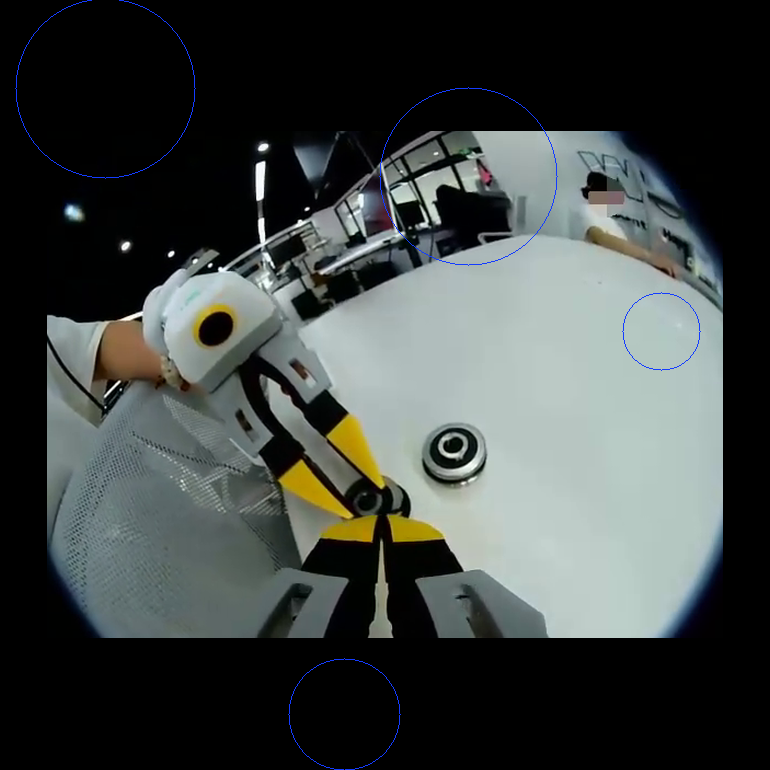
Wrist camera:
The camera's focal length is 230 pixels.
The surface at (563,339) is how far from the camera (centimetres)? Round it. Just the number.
20
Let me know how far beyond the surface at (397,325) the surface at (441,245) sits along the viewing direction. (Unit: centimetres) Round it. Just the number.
136
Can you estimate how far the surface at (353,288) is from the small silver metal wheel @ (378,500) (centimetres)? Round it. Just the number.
327
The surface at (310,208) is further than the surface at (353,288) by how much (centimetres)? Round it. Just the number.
80
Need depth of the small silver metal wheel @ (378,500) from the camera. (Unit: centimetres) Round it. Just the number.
13
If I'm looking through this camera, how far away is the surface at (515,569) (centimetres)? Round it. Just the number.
8
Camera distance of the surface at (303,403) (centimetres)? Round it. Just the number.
14
